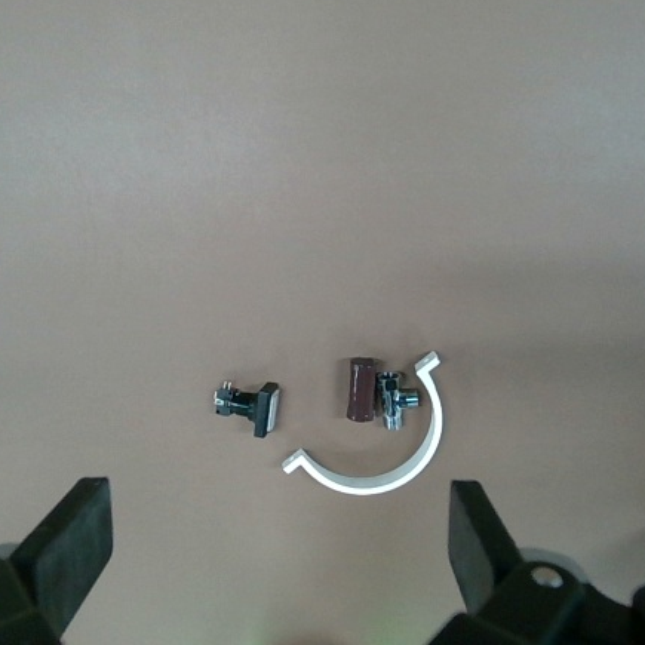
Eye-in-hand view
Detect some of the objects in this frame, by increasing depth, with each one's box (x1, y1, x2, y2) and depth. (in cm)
black metal connector: [214, 381, 280, 437]; 57.9 cm
dark brown cylinder: [347, 357, 378, 423]; 57.9 cm
black metal connector: [377, 372, 420, 431]; 58.5 cm

